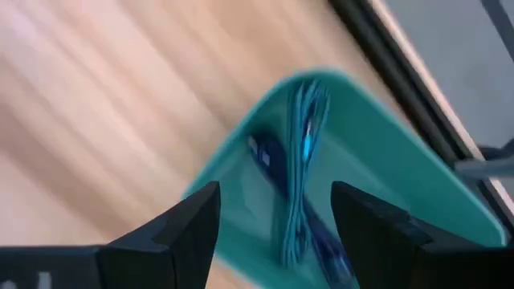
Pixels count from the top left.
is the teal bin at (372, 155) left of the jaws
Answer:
No.
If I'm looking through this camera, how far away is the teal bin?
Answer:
21.7 centimeters.
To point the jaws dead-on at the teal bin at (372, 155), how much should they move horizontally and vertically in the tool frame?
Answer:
Right 8.5 centimeters and down 2.7 centimeters.
